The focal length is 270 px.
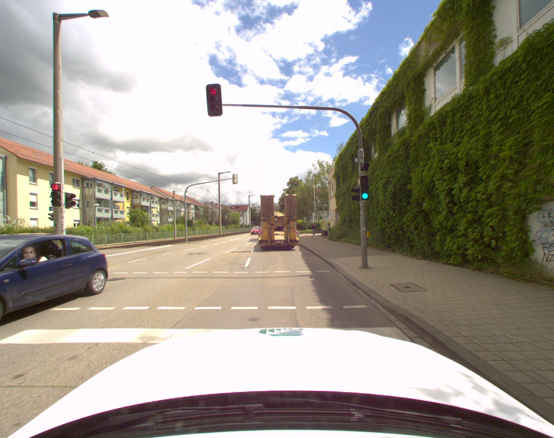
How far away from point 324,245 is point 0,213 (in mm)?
31004

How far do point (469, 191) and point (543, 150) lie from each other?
7.88ft

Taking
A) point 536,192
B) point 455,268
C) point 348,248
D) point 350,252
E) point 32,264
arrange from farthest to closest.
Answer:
point 348,248
point 350,252
point 455,268
point 536,192
point 32,264

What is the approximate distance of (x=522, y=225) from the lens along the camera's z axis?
647cm

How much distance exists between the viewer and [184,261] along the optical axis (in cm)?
1258

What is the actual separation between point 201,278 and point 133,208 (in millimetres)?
47275

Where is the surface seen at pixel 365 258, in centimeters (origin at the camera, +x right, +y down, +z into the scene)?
(362, 160, 1114)

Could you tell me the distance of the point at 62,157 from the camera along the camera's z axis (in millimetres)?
10496

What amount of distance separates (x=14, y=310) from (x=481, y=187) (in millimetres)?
10308

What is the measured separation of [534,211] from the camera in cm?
612

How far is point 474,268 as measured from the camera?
7.50 m

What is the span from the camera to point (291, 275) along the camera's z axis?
8.51 meters

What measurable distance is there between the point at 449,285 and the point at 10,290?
27.2 feet

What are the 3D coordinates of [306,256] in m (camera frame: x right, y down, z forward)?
(1.51, 1.90, 14.15)

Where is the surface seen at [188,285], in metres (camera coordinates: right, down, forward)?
(-2.40, 1.79, 7.42)

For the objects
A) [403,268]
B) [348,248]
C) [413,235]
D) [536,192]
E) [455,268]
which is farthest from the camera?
[348,248]

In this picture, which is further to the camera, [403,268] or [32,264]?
[403,268]

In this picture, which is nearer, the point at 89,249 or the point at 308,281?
the point at 89,249

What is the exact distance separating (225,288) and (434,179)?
289 inches

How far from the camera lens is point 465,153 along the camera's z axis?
25.5 ft

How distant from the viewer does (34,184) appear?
29.6 m

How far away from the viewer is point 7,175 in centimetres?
2737

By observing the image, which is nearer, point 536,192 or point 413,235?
point 536,192
